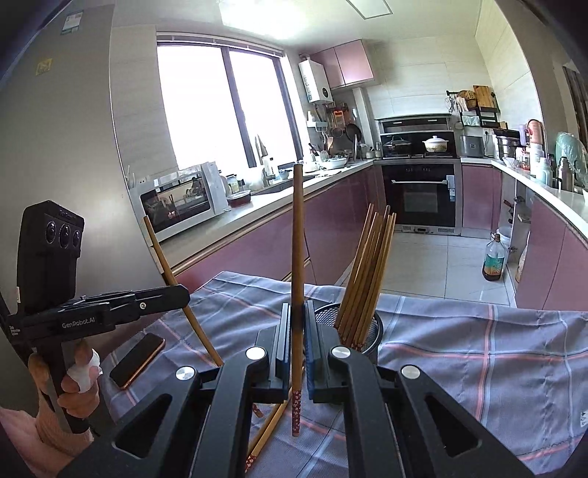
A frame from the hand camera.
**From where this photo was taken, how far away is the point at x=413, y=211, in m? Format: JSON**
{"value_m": 2.112}

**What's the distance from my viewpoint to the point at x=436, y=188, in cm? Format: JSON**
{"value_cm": 184.5}

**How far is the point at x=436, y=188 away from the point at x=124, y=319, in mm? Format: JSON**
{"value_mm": 2389}

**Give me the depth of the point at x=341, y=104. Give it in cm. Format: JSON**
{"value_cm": 238.2}

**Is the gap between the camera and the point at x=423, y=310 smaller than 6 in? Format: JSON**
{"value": false}

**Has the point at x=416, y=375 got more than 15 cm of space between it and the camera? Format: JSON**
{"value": false}

